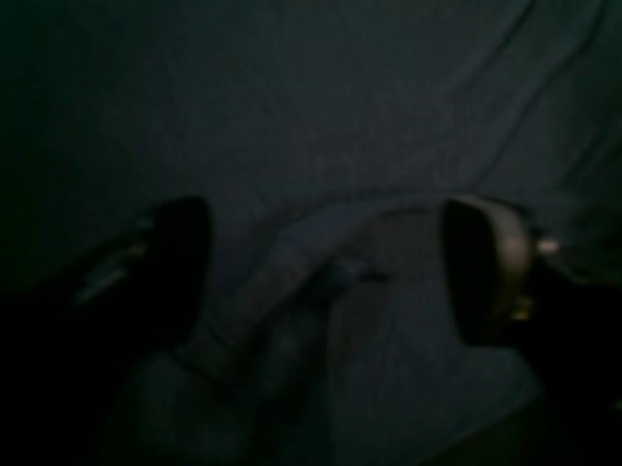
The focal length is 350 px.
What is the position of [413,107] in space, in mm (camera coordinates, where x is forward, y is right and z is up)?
(233, 69, 84)

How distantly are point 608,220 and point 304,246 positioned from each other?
272 millimetres

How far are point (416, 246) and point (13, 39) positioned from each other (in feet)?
0.763

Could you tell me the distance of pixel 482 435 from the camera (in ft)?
0.756

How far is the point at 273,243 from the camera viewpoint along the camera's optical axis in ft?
0.639

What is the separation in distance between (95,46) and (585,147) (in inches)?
14.10

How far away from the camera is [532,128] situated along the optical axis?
0.271 meters

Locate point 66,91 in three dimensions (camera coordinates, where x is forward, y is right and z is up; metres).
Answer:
(0.171, -0.113, 0.066)

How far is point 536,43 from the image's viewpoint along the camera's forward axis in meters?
0.284

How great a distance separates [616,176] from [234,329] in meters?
0.346

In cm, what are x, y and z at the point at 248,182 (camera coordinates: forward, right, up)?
(19.3, -3.3, 2.7)

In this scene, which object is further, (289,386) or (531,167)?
(531,167)

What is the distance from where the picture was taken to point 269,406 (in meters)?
0.187

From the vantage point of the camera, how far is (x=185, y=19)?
19.0cm

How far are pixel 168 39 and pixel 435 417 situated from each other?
27.1 cm

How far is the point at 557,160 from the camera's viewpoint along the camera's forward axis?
0.275 metres

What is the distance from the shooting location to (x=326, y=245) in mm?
205

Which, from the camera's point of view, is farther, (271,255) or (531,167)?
(531,167)

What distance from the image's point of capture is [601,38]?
1.027 ft

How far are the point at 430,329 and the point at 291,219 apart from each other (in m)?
0.118
